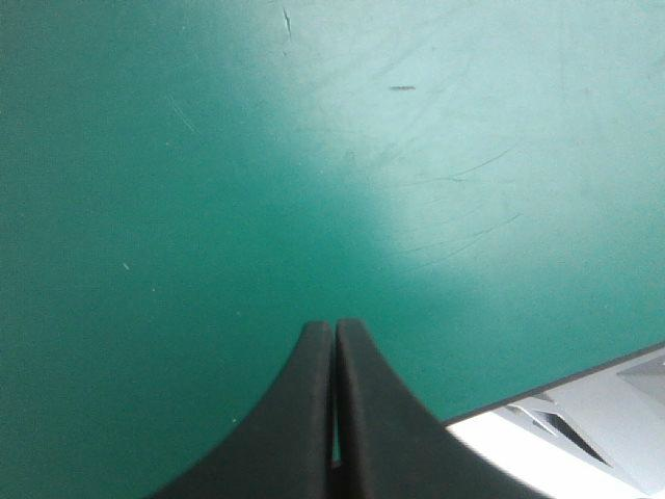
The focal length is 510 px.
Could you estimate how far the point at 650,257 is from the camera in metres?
0.196

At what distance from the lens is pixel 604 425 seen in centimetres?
20.1

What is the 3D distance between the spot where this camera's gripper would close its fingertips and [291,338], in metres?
0.081

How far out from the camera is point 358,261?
0.644ft

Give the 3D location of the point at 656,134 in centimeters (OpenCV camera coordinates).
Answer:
(12.2, -3.3, 19.3)

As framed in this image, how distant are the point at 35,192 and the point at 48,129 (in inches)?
0.95

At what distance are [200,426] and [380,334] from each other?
7.9 cm

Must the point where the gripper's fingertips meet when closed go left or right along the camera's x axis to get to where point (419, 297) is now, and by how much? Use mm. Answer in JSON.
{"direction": "right", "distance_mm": 33}

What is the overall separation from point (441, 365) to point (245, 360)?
75mm

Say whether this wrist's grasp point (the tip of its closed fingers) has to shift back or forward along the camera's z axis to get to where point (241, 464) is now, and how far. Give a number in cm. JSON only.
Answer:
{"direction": "back", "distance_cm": 5.5}

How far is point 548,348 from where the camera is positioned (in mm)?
199

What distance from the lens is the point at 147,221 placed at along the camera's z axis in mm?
195

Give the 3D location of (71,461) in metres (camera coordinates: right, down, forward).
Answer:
(-0.100, 0.092, 0.202)

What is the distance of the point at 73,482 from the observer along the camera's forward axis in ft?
0.664

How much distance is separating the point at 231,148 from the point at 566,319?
0.470 ft

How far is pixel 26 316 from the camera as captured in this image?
198 mm

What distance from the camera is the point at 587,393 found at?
20.0 cm

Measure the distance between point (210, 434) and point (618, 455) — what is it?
15.9 centimetres

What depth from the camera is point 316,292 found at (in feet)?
0.647

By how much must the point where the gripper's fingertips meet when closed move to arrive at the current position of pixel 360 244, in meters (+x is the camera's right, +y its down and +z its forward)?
(0.011, -0.024, 0.076)

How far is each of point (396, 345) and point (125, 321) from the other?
0.104 m

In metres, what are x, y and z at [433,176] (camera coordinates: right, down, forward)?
(0.040, -0.018, 0.194)
